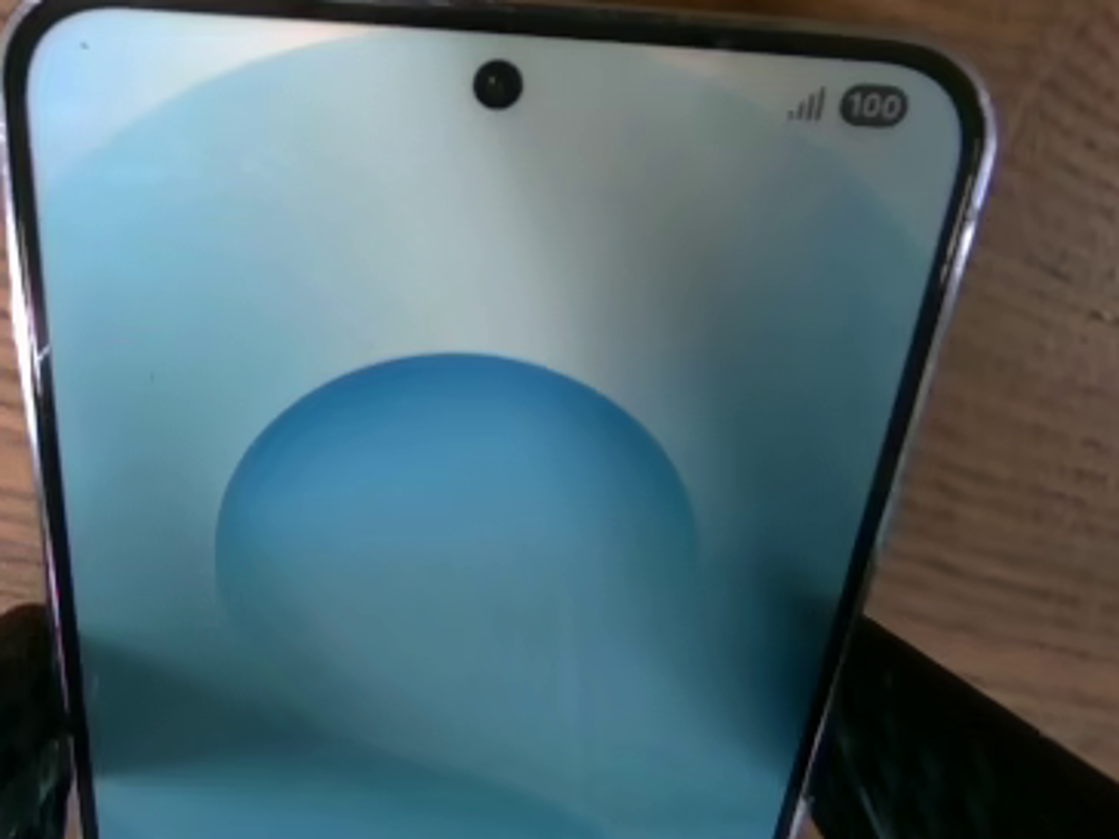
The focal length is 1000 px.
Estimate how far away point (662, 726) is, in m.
0.09
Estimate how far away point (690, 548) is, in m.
0.08
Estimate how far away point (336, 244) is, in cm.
7.2
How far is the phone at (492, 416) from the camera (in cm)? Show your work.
True size ≈ 6.9 cm
Endpoints: (29, 416), (914, 416)
Size in pixels = 914 − 29 = 885 px
Depth = focal length × true size ÷ size in pixels = 1000 × 6.9 ÷ 885 = 7.8 cm
